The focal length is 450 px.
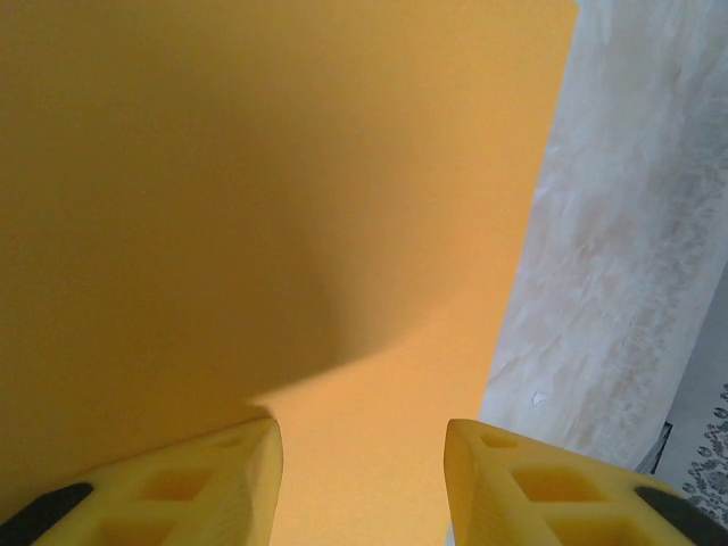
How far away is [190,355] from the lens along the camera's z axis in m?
0.07

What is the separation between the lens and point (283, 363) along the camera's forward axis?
0.09 metres

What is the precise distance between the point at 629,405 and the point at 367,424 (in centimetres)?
32.6

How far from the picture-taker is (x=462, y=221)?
11.6 centimetres

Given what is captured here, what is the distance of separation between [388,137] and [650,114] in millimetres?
157

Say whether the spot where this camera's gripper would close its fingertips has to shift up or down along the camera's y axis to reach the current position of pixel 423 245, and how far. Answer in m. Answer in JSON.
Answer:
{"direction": "up", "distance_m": 0.042}

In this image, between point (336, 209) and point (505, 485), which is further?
point (336, 209)

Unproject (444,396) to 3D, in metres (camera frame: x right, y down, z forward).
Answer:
(0.027, 0.037, 0.138)

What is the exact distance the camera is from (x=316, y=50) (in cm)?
7.3

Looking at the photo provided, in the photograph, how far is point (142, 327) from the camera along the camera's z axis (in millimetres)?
67

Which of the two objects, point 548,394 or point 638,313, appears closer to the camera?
point 548,394

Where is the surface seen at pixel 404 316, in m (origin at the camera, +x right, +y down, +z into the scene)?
(0.012, 0.010, 0.111)

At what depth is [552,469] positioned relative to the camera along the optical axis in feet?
0.23

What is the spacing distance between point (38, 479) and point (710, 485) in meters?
0.76

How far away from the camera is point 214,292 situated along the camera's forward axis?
2.90 inches

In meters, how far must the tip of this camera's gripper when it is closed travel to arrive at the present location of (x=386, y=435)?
0.03

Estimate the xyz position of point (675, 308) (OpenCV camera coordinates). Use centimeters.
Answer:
(26.0, 2.6, 36.2)

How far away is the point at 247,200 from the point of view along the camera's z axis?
0.07m

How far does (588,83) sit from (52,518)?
168mm

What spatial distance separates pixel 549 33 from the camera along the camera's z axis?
11.7 centimetres

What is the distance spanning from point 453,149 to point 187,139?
0.207 feet

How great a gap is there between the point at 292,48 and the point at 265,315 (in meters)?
0.04

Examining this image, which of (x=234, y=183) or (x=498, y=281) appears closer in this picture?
(x=234, y=183)

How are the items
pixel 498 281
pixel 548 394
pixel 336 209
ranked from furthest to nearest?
pixel 548 394 → pixel 498 281 → pixel 336 209

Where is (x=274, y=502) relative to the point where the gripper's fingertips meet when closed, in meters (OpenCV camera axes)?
(-0.018, 0.014, 0.001)

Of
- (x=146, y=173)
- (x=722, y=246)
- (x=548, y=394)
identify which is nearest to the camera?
(x=146, y=173)

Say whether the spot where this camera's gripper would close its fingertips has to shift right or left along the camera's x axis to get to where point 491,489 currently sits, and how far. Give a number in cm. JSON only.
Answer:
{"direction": "right", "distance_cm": 1.9}
